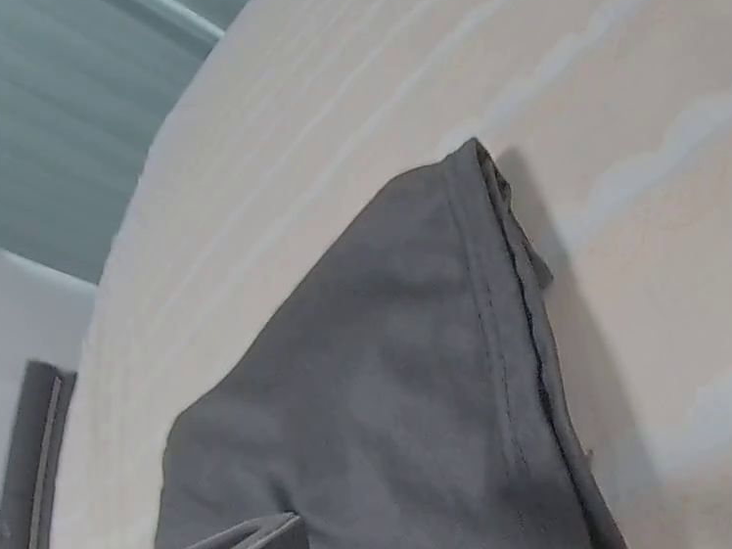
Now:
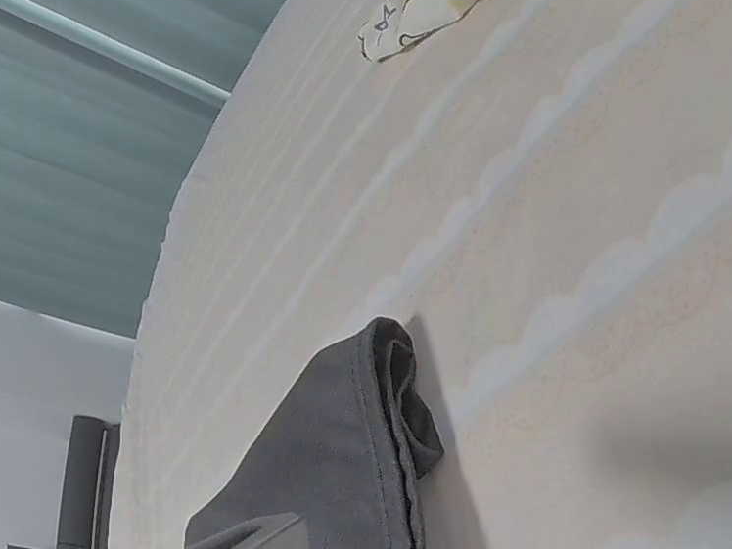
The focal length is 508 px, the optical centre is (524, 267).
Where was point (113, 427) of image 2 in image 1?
[67, 374]
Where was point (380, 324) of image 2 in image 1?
[476, 145]
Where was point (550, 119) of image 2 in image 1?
out of view
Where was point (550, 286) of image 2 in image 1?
[696, 90]
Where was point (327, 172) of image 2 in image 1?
[373, 53]
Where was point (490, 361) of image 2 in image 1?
[621, 169]
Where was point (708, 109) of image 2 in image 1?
out of view
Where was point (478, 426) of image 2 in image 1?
[605, 236]
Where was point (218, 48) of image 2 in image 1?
out of view
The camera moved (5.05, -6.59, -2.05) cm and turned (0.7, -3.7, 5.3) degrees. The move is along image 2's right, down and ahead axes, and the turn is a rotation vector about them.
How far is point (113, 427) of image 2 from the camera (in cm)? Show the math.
Same point in image 1: (67, 374)
Lens distortion: too large to triangulate
Depth ≈ 187.8 cm
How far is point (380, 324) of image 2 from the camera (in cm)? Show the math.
Same point in image 1: (476, 145)
Lens distortion: small
With the camera's turn undone = (476, 145) rotated by (-0.7, 3.7, -5.3) degrees = (498, 155)
Shift in y = 155 - 324 = -169 px
Pixels from centre = 155 - 267 = -112 px
Depth = (focal length × move down - pixels from centre × move ahead) / shift = (508 × (-6.59) - (-112) × (-2.05)) / (-169) = (-3347.72 - 229.6) / (-169) = -3577.32 / (-169) = 21.2 cm
